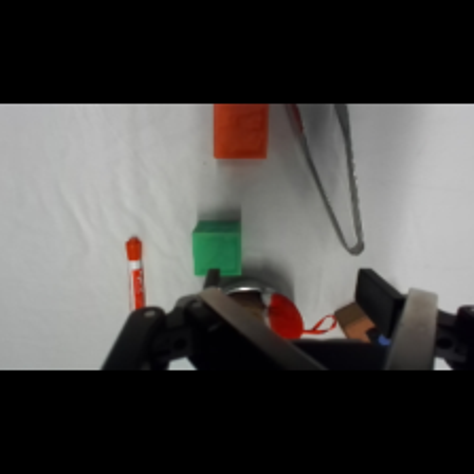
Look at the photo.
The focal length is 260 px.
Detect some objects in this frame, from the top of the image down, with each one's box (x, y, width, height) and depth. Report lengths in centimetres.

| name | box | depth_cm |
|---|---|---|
| metal tongs | [288, 104, 76, 152] | 32.5 |
| orange cube | [214, 104, 55, 55] | 26.4 |
| green cube | [193, 220, 48, 57] | 29.6 |
| red marker | [127, 237, 19, 74] | 34.1 |

